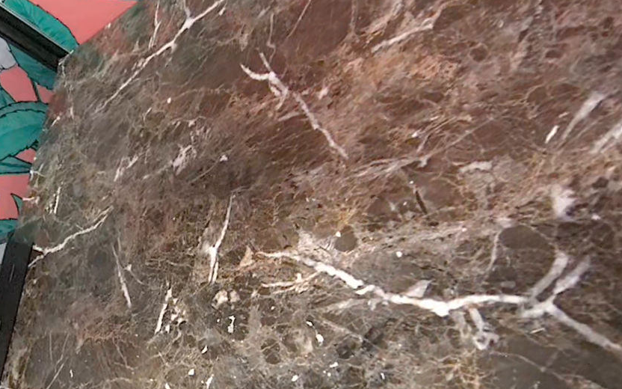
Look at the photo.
estimated depth of the spot at column 96, row 381 (cm) = 44
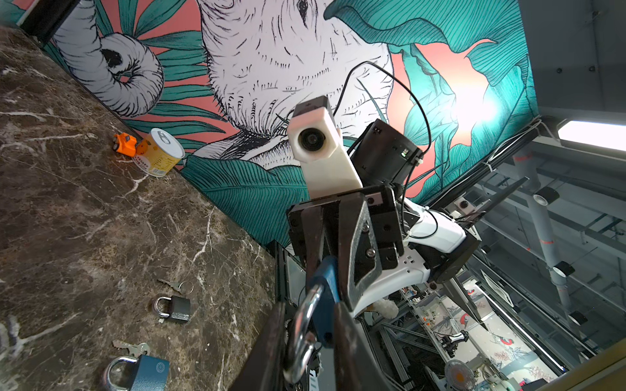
estimated depth of the spot at column 244, row 87 (cm) = 57
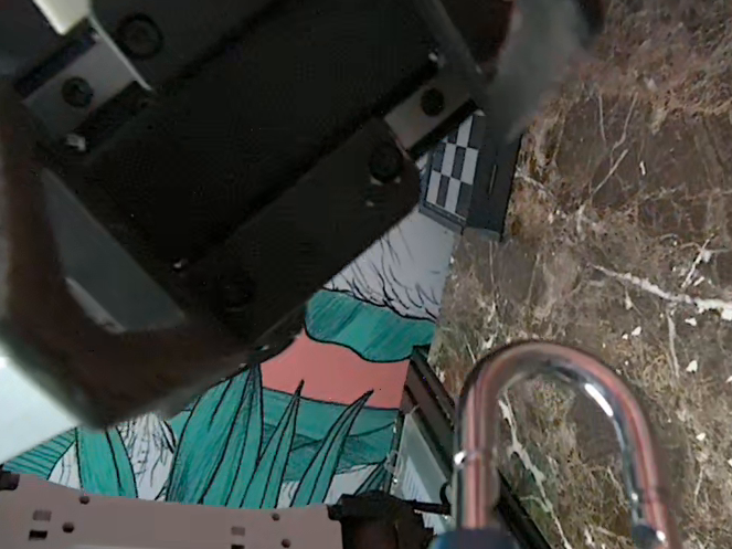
estimated depth of the spot at column 13, row 394 (cm) = 31
